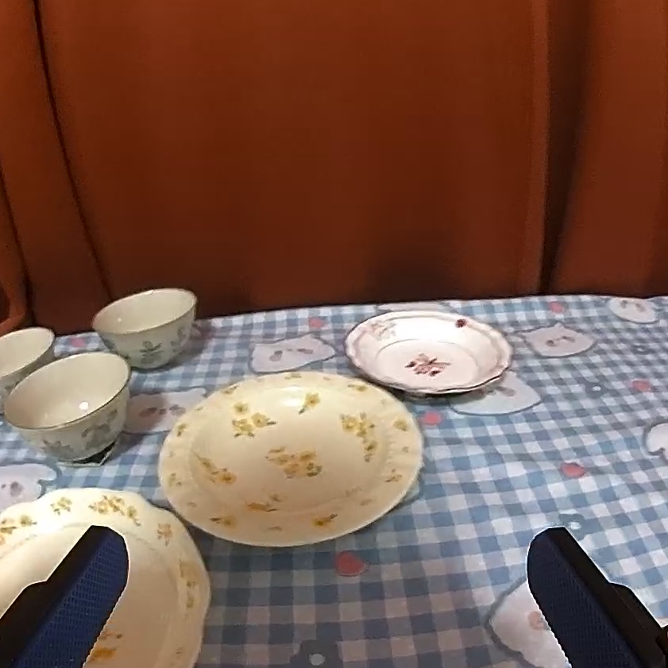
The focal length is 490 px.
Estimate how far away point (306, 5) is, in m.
0.424
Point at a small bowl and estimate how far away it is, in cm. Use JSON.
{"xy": [58, 409], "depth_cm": 43.2}
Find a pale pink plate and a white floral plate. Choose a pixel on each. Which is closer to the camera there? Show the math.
Pale pink plate: at (415, 352), depth ≈ 54.7 cm
White floral plate: at (287, 459), depth ≈ 40.7 cm
Comparison: 40.7 < 54.7
Answer: white floral plate
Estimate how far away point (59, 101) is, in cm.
45.7
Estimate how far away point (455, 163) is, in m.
0.547
